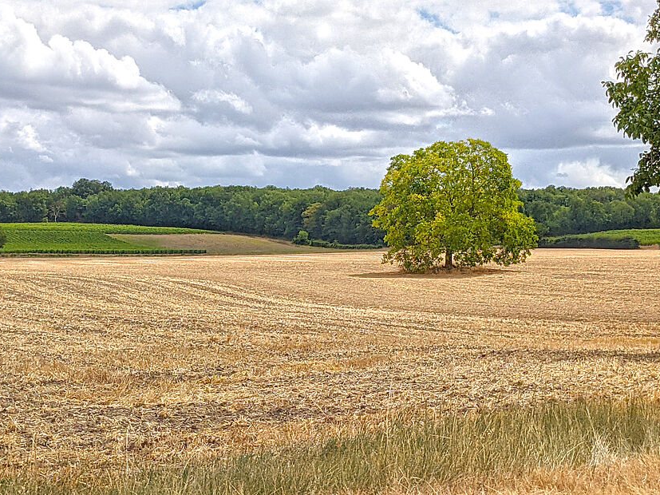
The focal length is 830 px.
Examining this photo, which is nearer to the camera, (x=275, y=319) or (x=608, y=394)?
(x=608, y=394)

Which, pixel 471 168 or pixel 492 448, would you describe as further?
pixel 471 168

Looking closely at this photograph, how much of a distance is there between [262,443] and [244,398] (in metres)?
3.29

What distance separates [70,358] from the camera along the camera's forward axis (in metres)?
17.6

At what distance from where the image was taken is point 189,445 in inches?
408

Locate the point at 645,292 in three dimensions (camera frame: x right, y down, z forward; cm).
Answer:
(1400, 200, 3732)

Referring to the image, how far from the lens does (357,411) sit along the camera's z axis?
12.2 metres

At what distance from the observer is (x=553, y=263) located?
211 ft

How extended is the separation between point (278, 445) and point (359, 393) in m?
3.89

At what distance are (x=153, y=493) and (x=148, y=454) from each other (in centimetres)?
295

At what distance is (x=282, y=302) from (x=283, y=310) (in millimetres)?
3879

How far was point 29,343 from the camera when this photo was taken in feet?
63.6

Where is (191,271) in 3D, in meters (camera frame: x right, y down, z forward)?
(-8.51, 1.50, 51.26)

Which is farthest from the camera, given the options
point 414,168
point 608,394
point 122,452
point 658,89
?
point 414,168

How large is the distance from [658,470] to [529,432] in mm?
1939

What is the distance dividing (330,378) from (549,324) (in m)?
12.2

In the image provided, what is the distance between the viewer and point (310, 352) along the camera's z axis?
18823 millimetres

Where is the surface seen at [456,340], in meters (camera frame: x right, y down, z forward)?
(3.16, 2.33, 20.97)

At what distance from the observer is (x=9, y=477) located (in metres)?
8.30

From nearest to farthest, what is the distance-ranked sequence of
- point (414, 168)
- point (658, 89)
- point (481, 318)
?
point (658, 89) < point (481, 318) < point (414, 168)

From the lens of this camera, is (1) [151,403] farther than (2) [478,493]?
Yes

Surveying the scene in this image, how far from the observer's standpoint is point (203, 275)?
1851 inches

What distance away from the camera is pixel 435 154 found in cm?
5313
